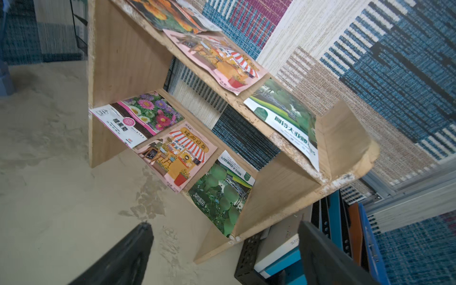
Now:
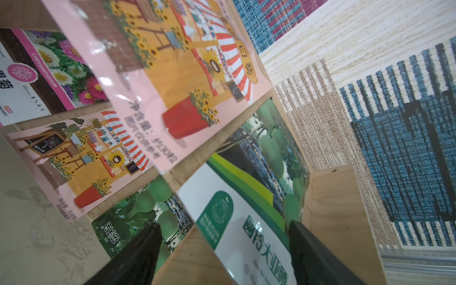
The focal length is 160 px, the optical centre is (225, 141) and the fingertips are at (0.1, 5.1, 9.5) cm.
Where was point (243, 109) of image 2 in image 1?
[256, 81]
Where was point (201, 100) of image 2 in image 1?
[237, 78]
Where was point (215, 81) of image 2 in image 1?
[239, 71]
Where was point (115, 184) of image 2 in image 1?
[191, 171]
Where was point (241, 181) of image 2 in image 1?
[268, 106]
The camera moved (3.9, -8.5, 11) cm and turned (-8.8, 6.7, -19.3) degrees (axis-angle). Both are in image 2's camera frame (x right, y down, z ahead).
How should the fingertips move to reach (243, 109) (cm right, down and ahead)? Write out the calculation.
In image 1: (256, 81)
Lens distortion: small, but non-square pixels can throw off triangulation
Estimated depth ≈ 13.7 cm
Right of the camera ≈ 1.6 cm
Down from the camera ≈ -2.5 cm
Offset = (right, down, depth) - fingertips = (1.6, -2.5, 13.7) - (0.1, 5.1, 9.5) = (1.5, -7.6, 4.2) cm
If I closed now, would that point be between the fingertips? no
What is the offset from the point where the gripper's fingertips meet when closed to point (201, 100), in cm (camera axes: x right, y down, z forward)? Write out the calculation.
In image 1: (237, 78)
Lens distortion: small, but non-square pixels can throw off triangulation
Estimated depth ≈ 10.0 cm
Right of the camera ≈ -1.5 cm
Down from the camera ≈ -2.4 cm
Offset = (right, down, depth) - fingertips = (-1.5, -2.4, 10.0) - (0.1, 5.1, 9.5) = (-1.6, -7.5, 0.5) cm
If I closed now, would that point be between the fingertips? no
